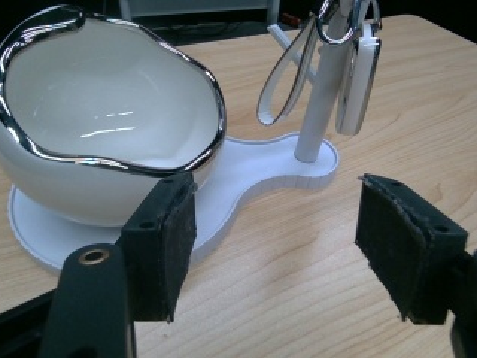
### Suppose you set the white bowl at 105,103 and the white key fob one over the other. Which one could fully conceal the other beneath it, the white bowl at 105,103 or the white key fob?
the white bowl

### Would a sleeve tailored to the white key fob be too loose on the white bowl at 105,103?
no

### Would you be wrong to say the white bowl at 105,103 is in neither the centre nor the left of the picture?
yes

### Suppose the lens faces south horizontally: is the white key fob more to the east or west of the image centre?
west

